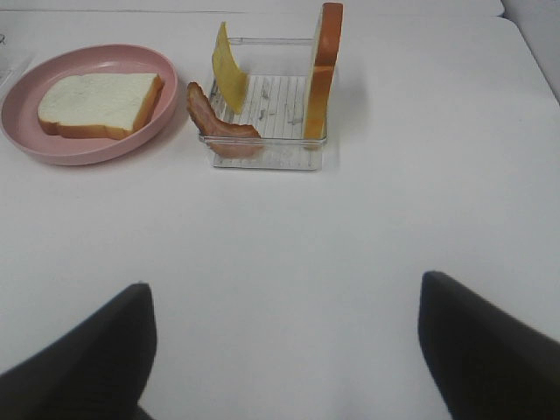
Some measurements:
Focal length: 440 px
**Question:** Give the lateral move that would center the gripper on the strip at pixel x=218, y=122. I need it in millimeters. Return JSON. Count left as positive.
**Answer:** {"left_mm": 57}

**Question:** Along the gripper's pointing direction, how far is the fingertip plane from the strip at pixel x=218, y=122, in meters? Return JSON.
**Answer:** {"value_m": 0.354}

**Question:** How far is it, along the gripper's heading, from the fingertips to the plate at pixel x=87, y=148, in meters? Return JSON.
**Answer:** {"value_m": 0.388}

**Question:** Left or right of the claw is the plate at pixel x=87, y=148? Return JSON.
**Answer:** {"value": "left"}

